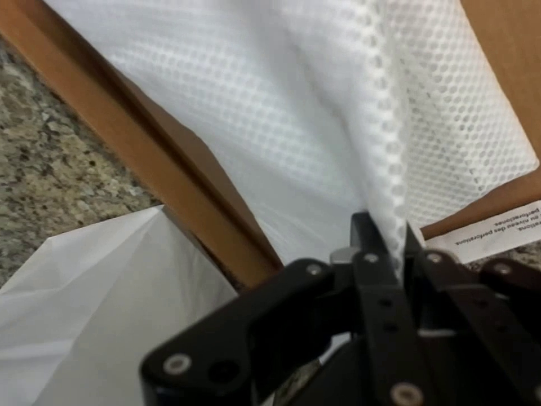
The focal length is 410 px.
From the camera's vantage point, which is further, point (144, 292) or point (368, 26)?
point (144, 292)

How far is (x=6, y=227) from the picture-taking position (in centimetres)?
43.0

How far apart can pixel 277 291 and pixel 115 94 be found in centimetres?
24.7

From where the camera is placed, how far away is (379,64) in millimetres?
135

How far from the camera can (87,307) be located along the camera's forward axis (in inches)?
11.26

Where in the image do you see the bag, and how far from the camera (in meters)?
(114, 304), 0.290 meters

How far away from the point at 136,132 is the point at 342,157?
19.3 centimetres

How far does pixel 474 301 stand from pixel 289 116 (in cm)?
10.8

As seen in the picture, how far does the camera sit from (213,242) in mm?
331

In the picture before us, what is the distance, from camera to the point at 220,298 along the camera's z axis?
1.279ft

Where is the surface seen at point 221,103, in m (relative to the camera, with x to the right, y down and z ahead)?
(-0.021, -0.044, 0.185)

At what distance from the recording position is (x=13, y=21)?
0.870ft

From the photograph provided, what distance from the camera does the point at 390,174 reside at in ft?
0.46

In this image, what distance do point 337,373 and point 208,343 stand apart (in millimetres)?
29

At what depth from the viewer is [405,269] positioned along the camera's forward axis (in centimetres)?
13.6

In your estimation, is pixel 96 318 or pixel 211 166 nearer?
pixel 96 318

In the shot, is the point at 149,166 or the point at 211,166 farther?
the point at 211,166

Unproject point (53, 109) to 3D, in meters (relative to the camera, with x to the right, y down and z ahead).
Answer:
(-0.167, -0.072, 0.337)
